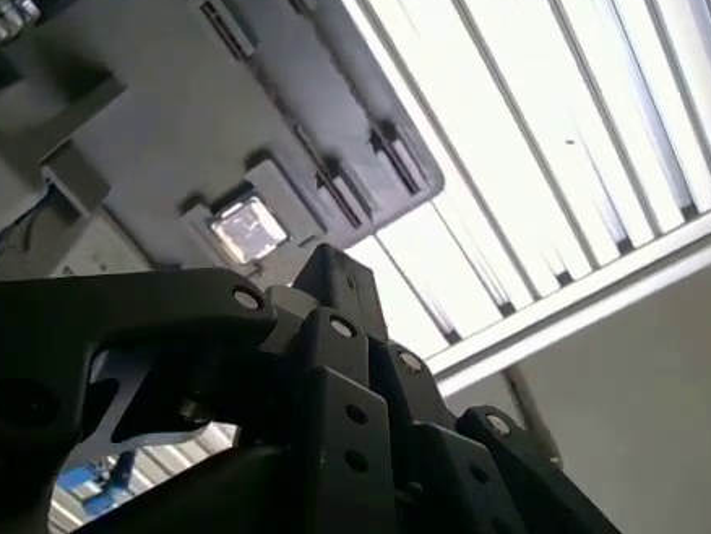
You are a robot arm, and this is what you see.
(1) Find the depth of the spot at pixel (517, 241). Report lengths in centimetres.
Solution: 39.5 centimetres, roughly.
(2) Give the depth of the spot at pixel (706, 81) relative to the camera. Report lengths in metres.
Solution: The spot at pixel (706, 81) sits about 0.355 metres away.
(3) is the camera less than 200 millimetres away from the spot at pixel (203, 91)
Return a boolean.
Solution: false
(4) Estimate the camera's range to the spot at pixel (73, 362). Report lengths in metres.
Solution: Close to 0.077 metres.
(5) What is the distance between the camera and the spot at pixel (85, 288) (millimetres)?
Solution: The camera is 91 millimetres from the spot at pixel (85, 288).
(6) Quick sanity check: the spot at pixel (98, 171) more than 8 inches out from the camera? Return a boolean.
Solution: true
